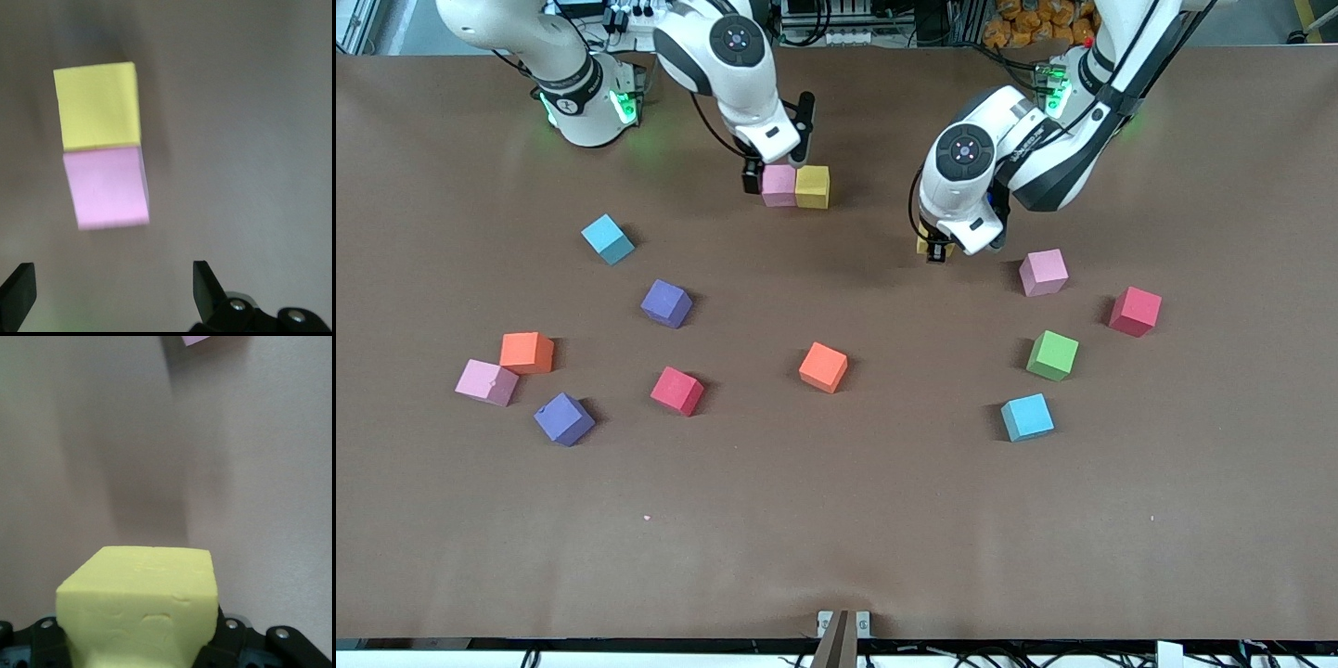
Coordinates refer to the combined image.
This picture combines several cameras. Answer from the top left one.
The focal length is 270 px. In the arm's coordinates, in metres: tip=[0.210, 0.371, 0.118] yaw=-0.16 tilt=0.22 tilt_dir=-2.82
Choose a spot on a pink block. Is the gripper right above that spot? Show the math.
Pink block: at (109, 188)
Going straight down, the gripper lands at: (132, 224)
Error right in the picture ≈ -0.018 m
Error up in the picture ≈ 0.031 m
Picture right, in the arm's axes = (cos(yaw), sin(yaw)) = (cos(-0.16), sin(-0.16)) = (0.987, -0.159)
Picture up, in the arm's axes = (-sin(yaw), cos(yaw)) = (0.159, 0.987)
Move = error right × picture right + error up × picture up = -0.018 × (0.987, -0.159) + 0.031 × (0.159, 0.987) = (-0.013, 0.033) m
Goal = tip + move = (0.210, 0.371) + (-0.013, 0.033) = (0.197, 0.404) m
Distance to move = √((-0.013)² + 0.033²) = 0.035 m
Lined up (within 0.02 m)? 0.035 ≥ 0.02, so no
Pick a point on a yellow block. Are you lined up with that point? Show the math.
Yellow block: at (97, 105)
Going straight down, the gripper lands at: (132, 224)
Error right in the picture ≈ -0.027 m
Error up in the picture ≈ 0.096 m
Picture right, in the arm's axes = (cos(yaw), sin(yaw)) = (cos(-0.16), sin(-0.16)) = (0.987, -0.159)
Picture up, in the arm's axes = (-sin(yaw), cos(yaw)) = (0.159, 0.987)
Move = error right × picture right + error up × picture up = -0.027 × (0.987, -0.159) + 0.096 × (0.159, 0.987) = (-0.011, 0.099) m
Goal = tip + move = (0.210, 0.371) + (-0.011, 0.099) = (0.199, 0.470) m
Distance to move = √((-0.011)² + 0.099²) = 0.100 m
Lined up (within 0.02 m)? 0.100 ≥ 0.02, so no
